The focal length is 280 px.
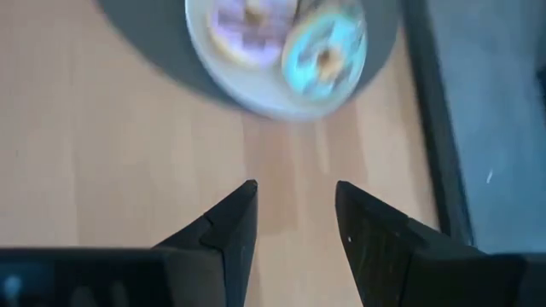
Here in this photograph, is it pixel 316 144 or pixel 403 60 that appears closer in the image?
pixel 316 144

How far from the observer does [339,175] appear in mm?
308

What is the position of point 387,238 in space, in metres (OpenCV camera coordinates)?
(0.029, 0.022, 0.070)

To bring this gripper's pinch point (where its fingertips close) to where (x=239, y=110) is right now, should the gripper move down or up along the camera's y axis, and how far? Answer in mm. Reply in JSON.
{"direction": "up", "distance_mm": 61}

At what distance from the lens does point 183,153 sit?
0.249 meters

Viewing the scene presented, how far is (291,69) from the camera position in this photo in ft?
0.850

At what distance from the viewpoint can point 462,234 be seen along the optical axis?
0.347m

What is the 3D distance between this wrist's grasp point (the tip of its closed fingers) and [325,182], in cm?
19.6

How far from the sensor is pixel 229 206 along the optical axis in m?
0.080

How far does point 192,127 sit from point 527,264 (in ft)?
0.813

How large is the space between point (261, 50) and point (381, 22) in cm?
20.1

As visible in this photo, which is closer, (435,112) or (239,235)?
(239,235)

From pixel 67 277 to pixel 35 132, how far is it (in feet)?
0.785

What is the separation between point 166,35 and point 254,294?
0.254 meters

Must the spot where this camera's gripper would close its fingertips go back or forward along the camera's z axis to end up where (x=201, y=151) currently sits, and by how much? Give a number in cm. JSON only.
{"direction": "forward", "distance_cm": 14.7}

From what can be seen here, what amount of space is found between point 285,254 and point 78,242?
0.576 ft

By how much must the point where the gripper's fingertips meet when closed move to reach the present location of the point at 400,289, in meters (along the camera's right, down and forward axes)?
(0.019, 0.014, -0.044)

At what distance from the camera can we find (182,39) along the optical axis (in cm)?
26.1

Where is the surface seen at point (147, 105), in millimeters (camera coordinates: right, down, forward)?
(-113, -42, 243)

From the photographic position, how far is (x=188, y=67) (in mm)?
259

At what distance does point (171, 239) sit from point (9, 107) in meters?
0.234

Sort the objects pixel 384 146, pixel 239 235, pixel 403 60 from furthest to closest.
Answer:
1. pixel 403 60
2. pixel 384 146
3. pixel 239 235

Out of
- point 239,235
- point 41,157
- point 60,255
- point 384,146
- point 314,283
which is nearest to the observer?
point 60,255

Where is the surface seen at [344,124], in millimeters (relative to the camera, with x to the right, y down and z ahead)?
(80, -34, 319)

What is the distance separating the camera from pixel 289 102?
28.2 cm

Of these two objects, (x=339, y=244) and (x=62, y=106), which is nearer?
(x=62, y=106)

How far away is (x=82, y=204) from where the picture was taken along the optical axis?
0.707ft
